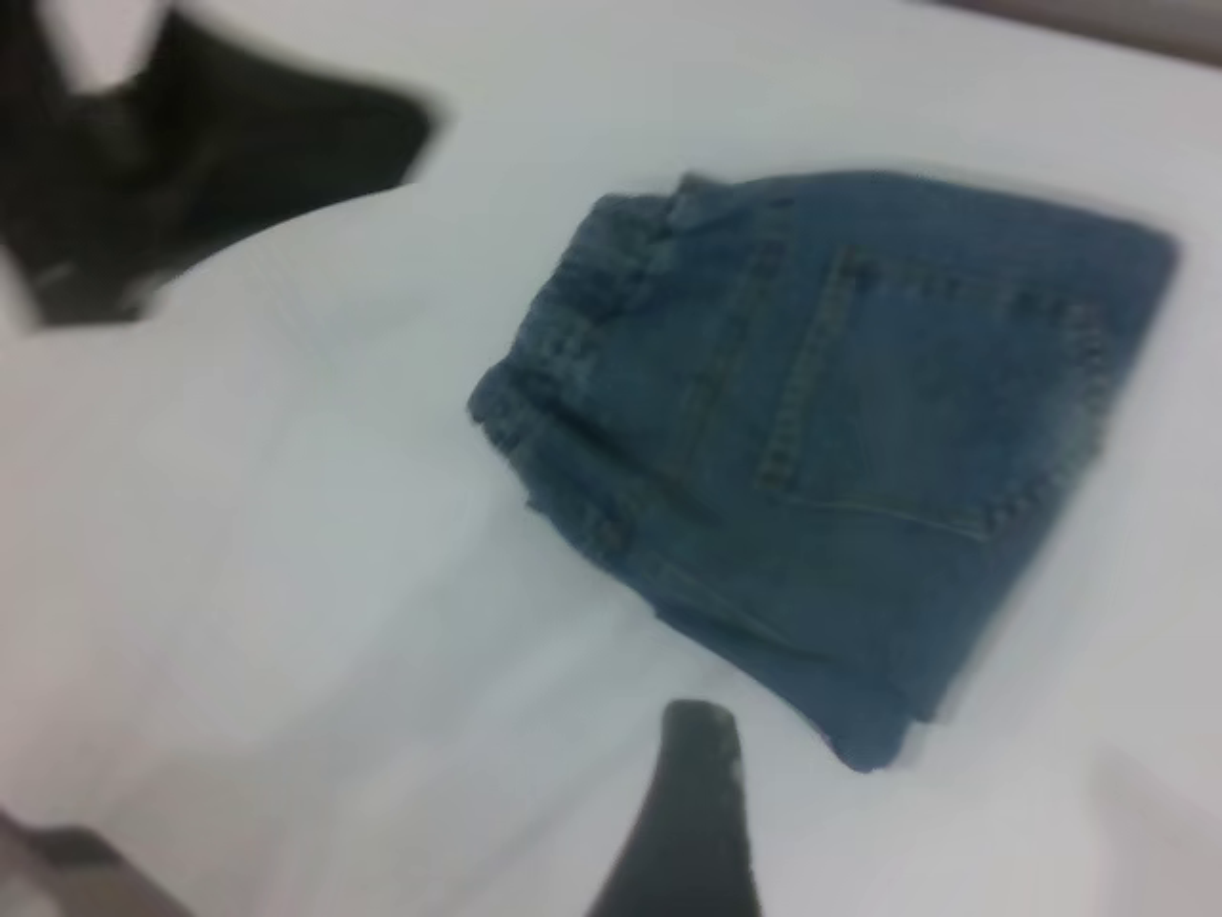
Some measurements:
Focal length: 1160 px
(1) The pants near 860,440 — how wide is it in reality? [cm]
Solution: 29.2cm
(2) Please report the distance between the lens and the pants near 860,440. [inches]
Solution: 21.0in
